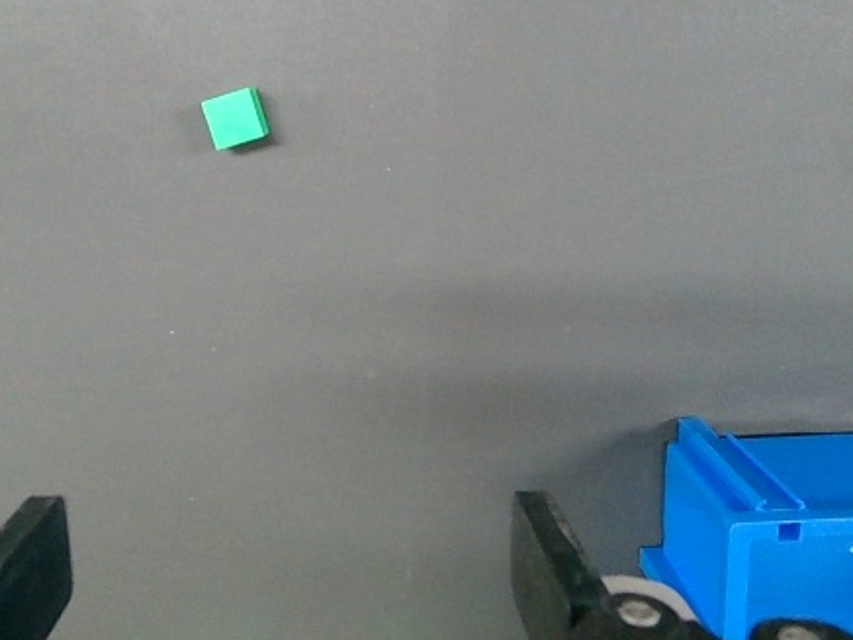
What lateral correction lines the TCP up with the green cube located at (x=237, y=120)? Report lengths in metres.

left by 0.062 metres

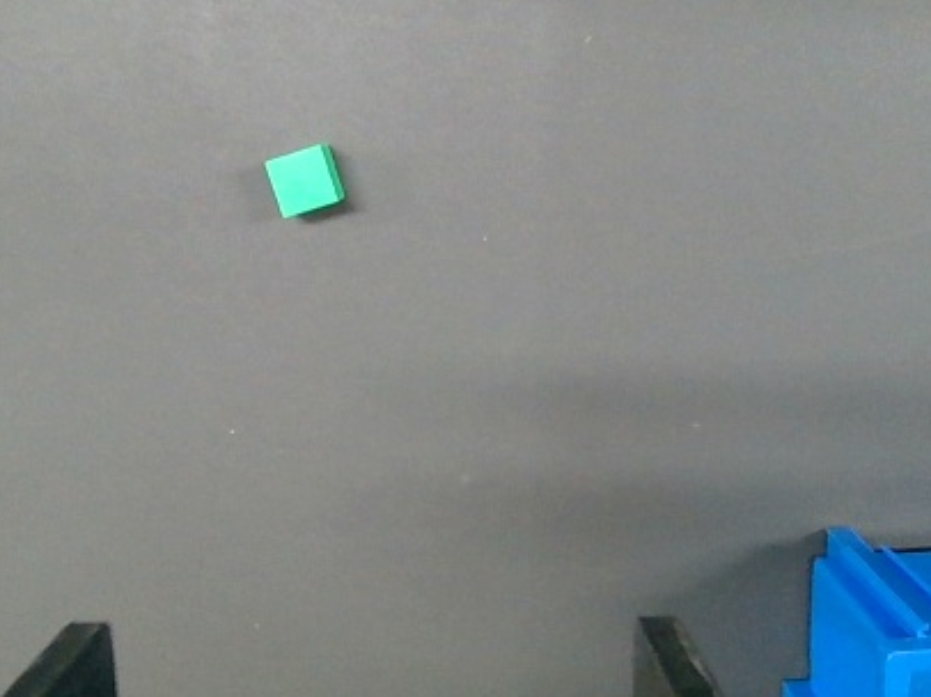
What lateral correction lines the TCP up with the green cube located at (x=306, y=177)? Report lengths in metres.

left by 0.066 metres

